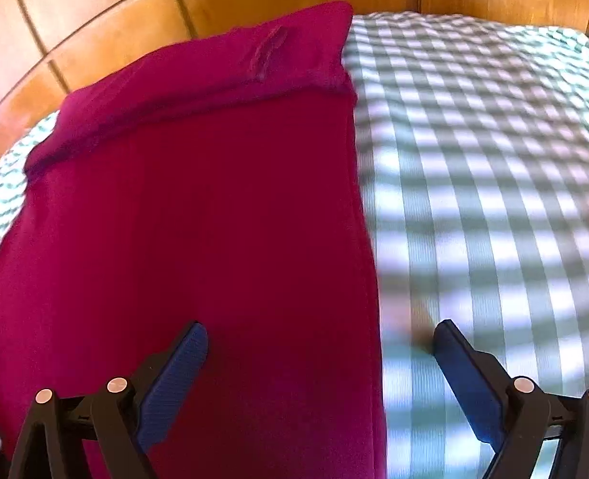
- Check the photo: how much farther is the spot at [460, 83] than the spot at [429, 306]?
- About 3.6 inches.
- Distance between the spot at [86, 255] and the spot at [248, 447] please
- 6.5 inches
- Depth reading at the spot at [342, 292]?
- Approximately 4.9 inches.
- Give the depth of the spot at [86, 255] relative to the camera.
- It's roughly 6.9 inches from the lens.
